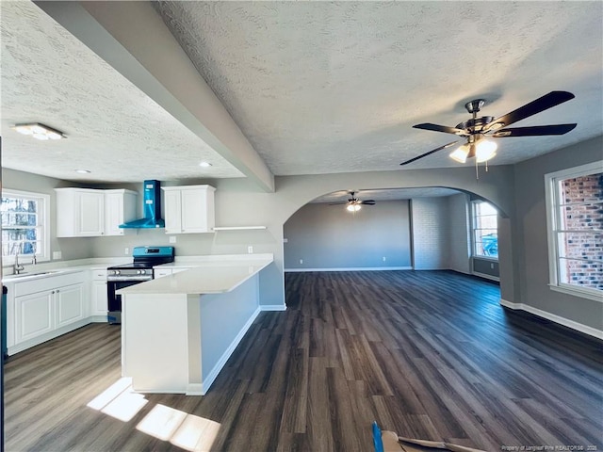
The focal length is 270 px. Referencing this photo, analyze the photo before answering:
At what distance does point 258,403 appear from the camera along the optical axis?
2162 millimetres

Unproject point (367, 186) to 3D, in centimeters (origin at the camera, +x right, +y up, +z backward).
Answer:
(118, 69, -475)

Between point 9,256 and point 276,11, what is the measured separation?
4797mm

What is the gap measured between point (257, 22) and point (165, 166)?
2943mm

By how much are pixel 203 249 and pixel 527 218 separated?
17.8 feet

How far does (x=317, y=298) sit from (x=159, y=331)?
3617 mm

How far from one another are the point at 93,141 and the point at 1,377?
2.36 meters

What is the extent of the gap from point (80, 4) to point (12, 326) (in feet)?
13.0

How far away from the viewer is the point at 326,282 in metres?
7.15

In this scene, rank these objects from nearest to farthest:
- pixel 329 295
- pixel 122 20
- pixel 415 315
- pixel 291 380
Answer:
pixel 122 20 → pixel 291 380 → pixel 415 315 → pixel 329 295

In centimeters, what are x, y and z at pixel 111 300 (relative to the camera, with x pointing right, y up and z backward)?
(-294, -116, -414)

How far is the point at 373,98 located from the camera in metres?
2.12

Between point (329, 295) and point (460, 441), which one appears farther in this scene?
point (329, 295)

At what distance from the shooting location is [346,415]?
2.01 meters

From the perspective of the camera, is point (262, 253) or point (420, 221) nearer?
point (262, 253)

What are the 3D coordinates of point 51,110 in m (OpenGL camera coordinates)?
(-1.91, 0.88, -2.04)

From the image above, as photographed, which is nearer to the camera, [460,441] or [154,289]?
[460,441]

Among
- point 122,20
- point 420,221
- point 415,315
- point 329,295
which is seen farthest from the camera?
point 420,221

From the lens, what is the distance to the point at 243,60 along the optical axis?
163cm

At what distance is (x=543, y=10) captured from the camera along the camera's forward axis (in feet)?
4.36

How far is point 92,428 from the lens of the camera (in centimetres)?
194

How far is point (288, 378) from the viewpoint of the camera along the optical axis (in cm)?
251

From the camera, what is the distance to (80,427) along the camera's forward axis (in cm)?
196
